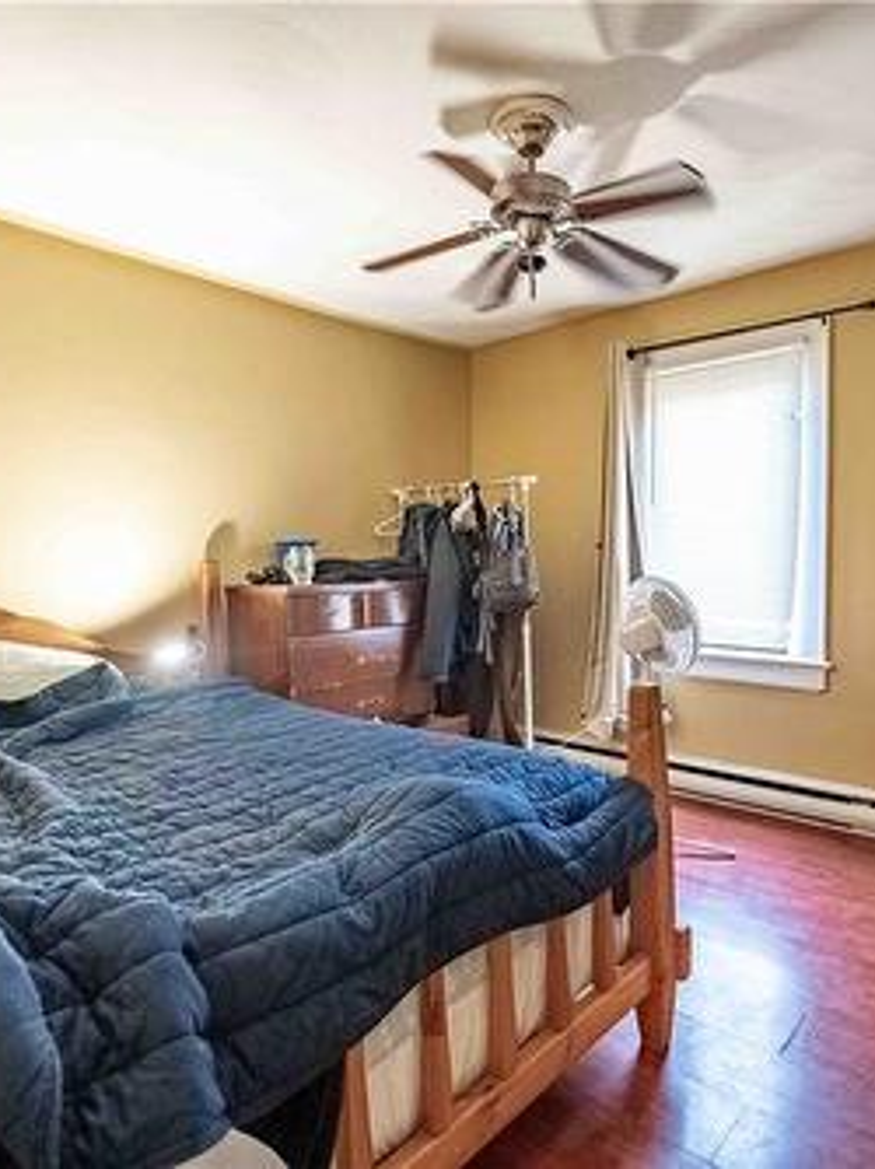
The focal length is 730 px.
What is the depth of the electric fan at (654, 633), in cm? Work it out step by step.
Edge pixels: (659, 576), (659, 680)
Physical size ~ 36.8 cm
Size in the image = 680 - 576 = 104 px
Distance = focal length * physical size / size in the image = 730 * 36.8 / 104 = 258.3 cm
